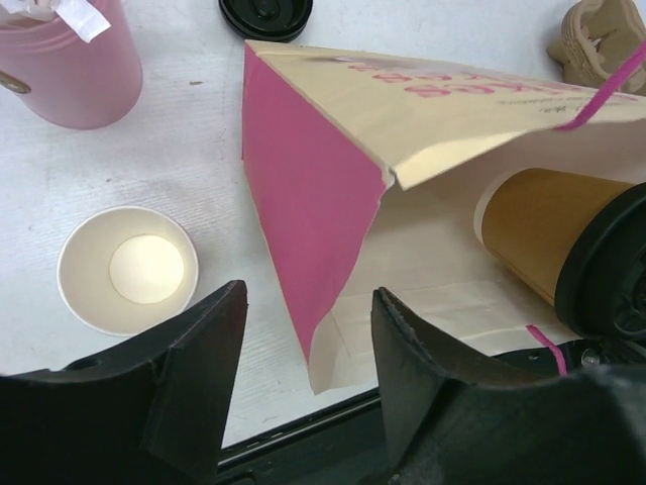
**Would a 5 inches advance of the TCP along its approach vector fall short of the black round lid at column 273, row 20?
A: No
B: Yes**
B: Yes

**tcp to the takeout coffee at column 568, row 231 along the approach axis, how far
A: 4.4 inches
B: 3.0 inches
C: 6.6 inches
D: 2.0 inches**
D: 2.0 inches

**Need the left-right offset of the black round lid at column 273, row 20 wrt the fingertips.
A: 1.9 inches to the left
B: 1.9 inches to the right**
A: 1.9 inches to the left

**how far is the takeout coffee at column 568, row 231 off the gripper centerline, left or right?
A: 5.0 inches to the left
B: 5.0 inches to the right**
B: 5.0 inches to the right

